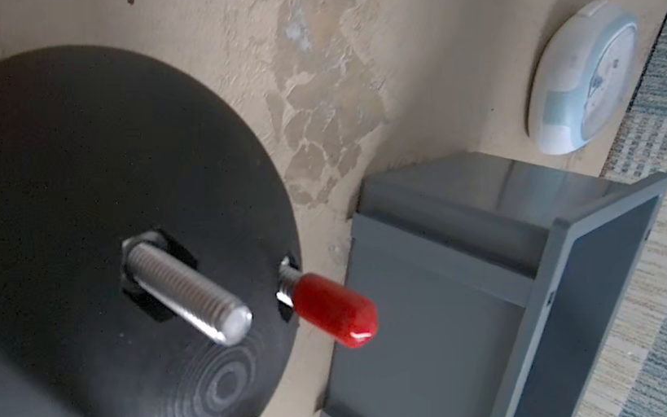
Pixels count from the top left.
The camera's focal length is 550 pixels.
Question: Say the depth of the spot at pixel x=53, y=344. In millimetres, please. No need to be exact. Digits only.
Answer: 90

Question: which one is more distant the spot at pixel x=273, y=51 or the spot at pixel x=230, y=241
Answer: spot at pixel x=273, y=51

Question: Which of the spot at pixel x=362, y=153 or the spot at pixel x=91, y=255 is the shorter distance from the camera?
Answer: spot at pixel x=91, y=255

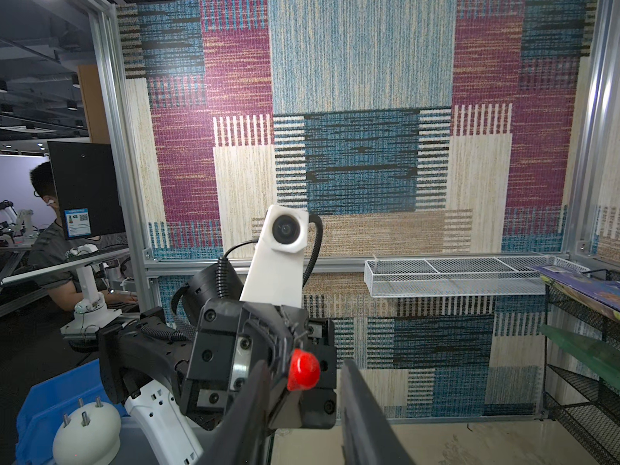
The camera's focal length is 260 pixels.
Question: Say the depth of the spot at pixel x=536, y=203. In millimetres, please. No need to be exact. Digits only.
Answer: 615

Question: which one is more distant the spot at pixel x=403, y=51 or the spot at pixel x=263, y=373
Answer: spot at pixel x=403, y=51

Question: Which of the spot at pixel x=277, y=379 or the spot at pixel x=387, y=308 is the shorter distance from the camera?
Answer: spot at pixel x=277, y=379

